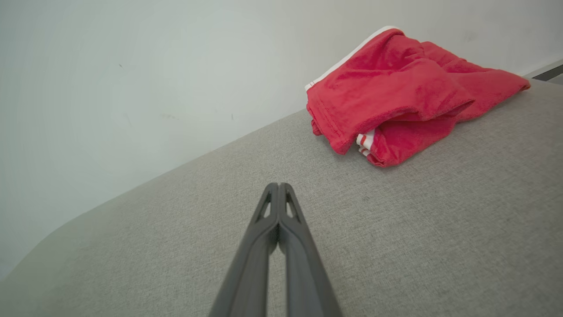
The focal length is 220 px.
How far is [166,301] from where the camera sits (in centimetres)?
19.9

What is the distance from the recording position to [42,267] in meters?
0.364

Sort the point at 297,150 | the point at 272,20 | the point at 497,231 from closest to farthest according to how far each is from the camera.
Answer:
the point at 497,231 < the point at 297,150 < the point at 272,20

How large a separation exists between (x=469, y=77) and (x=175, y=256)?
38.1cm

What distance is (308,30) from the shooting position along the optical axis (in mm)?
542

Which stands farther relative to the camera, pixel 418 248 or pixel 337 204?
pixel 337 204

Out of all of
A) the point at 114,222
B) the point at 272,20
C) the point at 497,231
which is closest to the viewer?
the point at 497,231

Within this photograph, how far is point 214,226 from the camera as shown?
24.5cm

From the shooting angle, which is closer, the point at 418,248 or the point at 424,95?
the point at 418,248

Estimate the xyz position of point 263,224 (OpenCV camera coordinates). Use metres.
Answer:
(-0.006, 0.017, 0.077)

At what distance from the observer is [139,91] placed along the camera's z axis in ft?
1.914

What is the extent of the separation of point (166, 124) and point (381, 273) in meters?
0.672

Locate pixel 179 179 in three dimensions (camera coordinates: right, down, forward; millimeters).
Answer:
(-181, 7, 391)

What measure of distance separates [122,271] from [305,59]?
0.597 metres

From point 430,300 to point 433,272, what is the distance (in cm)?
1.9

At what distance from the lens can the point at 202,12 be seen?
1.657ft

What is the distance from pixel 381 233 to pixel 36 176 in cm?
103.3

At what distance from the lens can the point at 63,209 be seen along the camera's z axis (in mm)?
764

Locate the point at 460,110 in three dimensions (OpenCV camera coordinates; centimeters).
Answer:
(17.0, -6.1, 19.5)

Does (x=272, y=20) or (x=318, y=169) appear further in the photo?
(x=272, y=20)

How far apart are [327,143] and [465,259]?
187 mm

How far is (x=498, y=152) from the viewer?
180 mm

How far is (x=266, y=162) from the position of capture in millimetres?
306
